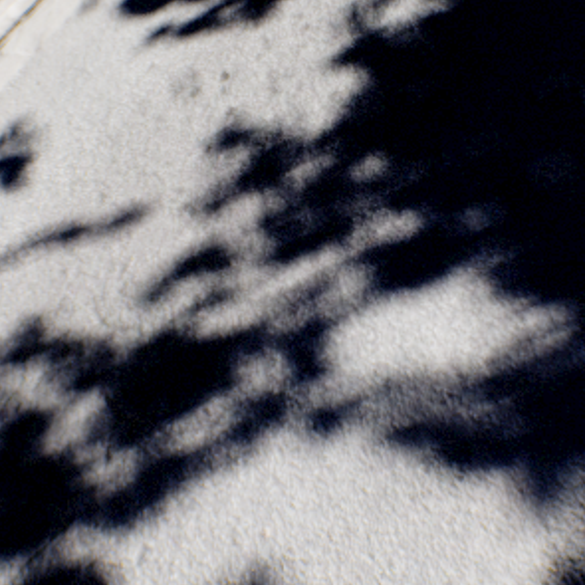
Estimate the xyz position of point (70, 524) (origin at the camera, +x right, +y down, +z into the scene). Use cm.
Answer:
(-73, 75, 245)

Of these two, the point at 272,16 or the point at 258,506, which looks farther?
the point at 272,16

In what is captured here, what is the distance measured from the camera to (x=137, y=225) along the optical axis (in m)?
2.87

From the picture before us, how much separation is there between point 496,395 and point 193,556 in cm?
107

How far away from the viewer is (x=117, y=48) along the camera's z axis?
3.48 m

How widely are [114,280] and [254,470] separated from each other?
41.9 inches

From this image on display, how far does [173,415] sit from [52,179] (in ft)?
4.90

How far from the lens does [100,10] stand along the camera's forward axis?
3.71 meters

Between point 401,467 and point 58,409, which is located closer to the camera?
point 401,467

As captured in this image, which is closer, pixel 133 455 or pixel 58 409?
pixel 133 455

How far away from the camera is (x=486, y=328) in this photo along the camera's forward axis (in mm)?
2022

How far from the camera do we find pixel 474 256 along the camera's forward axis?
2.12 meters

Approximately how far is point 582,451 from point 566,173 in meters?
0.91

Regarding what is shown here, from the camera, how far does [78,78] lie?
3515 mm

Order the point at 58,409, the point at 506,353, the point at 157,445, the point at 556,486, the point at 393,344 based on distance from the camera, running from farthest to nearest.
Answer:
the point at 58,409
the point at 157,445
the point at 393,344
the point at 506,353
the point at 556,486

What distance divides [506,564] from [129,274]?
1.78 meters

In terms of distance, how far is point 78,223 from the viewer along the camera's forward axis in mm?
3042

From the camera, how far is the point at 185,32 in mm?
3287

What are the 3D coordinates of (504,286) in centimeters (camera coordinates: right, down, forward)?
(70, -3, 204)

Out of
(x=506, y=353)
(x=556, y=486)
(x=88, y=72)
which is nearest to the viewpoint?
(x=556, y=486)

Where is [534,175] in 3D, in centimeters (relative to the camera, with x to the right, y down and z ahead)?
(86, -42, 213)

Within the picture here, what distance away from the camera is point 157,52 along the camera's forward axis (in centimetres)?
332

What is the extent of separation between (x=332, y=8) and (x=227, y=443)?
1987 mm
